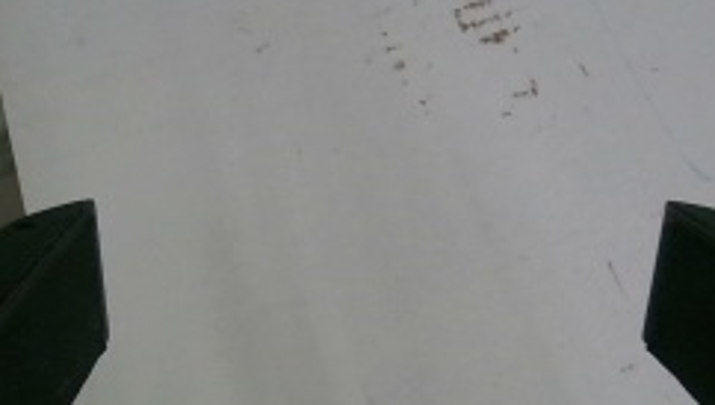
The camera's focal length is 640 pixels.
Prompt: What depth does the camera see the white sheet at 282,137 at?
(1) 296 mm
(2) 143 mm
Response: (1)

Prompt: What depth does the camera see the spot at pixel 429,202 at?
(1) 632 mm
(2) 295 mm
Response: (2)

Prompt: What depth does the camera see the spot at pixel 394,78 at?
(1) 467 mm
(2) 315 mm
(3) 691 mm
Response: (2)

